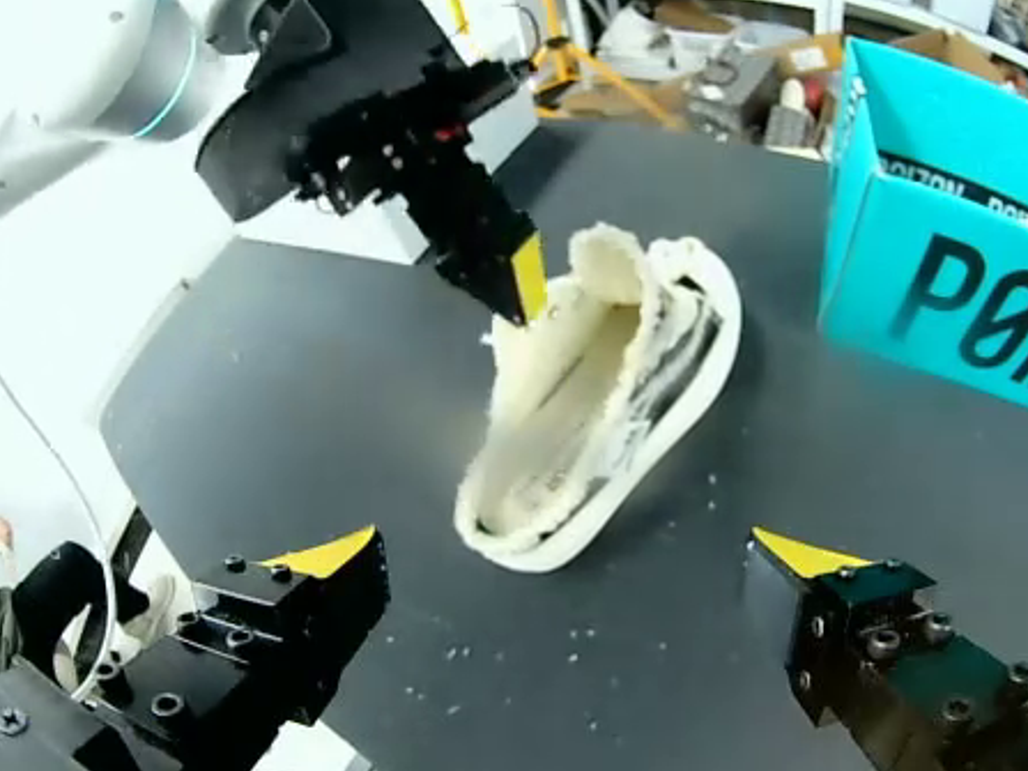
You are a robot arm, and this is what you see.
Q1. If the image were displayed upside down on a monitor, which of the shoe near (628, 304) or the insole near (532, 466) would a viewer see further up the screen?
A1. the insole

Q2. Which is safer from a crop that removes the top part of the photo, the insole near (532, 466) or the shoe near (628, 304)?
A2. the insole

